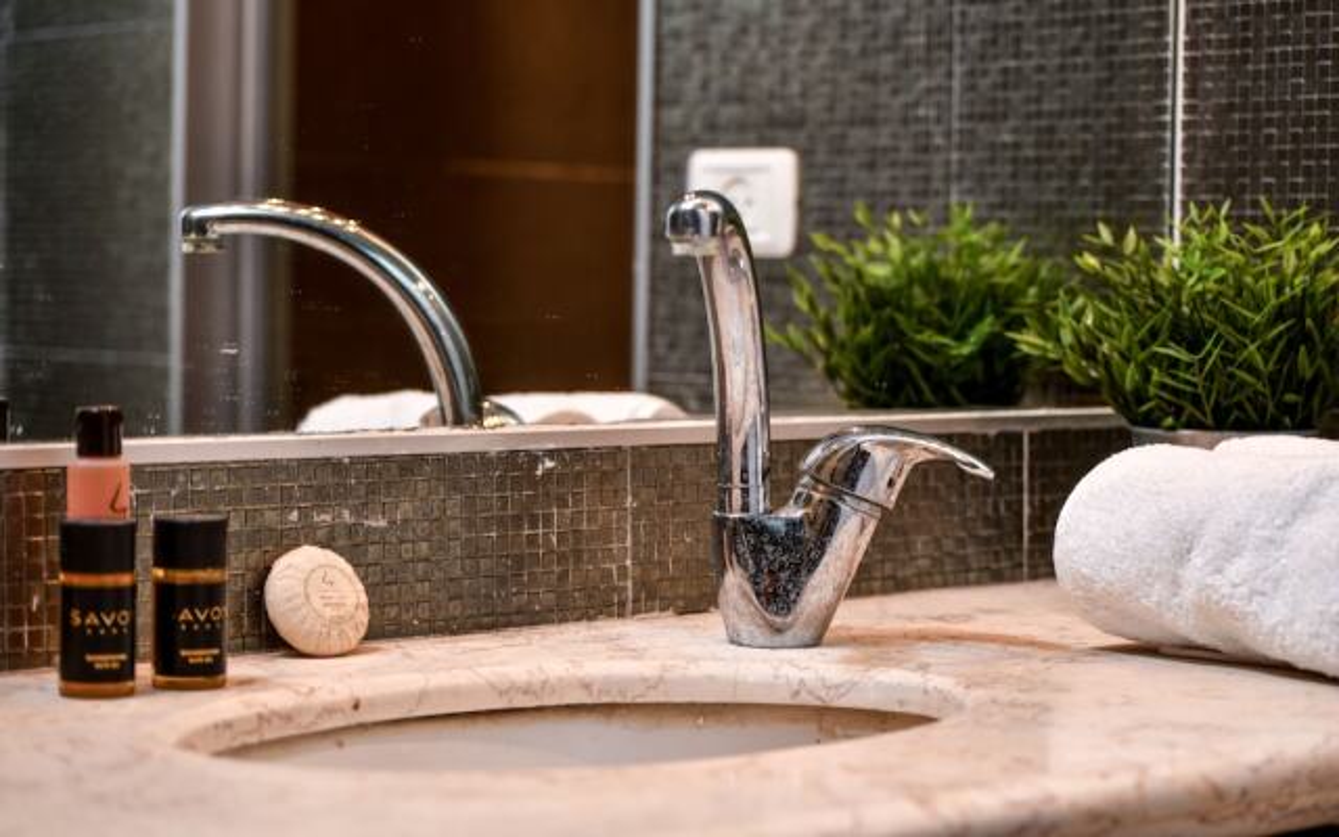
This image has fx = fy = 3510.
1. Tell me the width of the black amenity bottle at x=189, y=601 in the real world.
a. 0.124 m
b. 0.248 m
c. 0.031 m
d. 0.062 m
c
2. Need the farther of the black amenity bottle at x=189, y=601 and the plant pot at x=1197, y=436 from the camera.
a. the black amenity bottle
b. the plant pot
b
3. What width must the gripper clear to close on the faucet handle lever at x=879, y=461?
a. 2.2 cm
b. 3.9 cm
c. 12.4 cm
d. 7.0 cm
b
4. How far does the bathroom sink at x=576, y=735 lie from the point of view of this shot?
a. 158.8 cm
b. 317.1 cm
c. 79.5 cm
a
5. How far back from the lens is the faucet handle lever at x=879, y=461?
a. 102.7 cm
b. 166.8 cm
b
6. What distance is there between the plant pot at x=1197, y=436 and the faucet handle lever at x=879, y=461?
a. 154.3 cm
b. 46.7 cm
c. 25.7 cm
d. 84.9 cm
c
